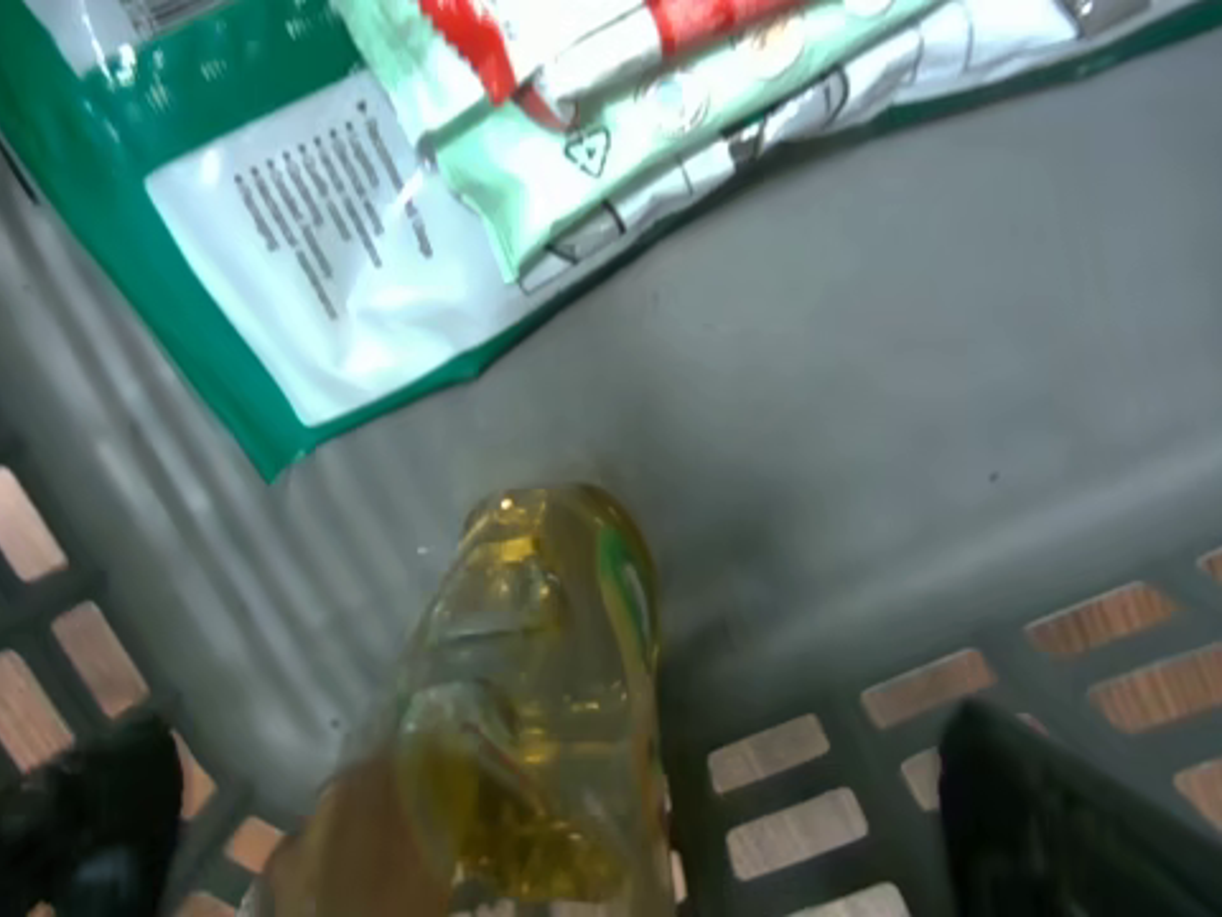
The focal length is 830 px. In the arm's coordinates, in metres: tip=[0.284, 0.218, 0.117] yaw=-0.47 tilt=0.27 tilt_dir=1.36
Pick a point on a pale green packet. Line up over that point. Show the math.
Pale green packet: at (535, 177)
Going straight down, the gripper lands at: (587, 524)
Offset right in the picture ≈ -0.009 m
Offset up in the picture ≈ 0.072 m
Picture right, in the arm's axes = (cos(yaw), sin(yaw)) = (cos(-0.47), sin(-0.47)) = (0.892, -0.453)
Picture up, in the arm's axes = (-sin(yaw), cos(yaw)) = (0.453, 0.892)
Move = offset right × picture right + offset up × picture up = -0.009 × (0.892, -0.453) + 0.072 × (0.453, 0.892) = (0.025, 0.068) m
Target = tip + move = (0.284, 0.218) + (0.025, 0.068) = (0.309, 0.286) m
Distance to move = √(0.025² + 0.068²) = 0.072 m
Already lined up (within 0.02 m)? 0.072 ≥ 0.02, so no
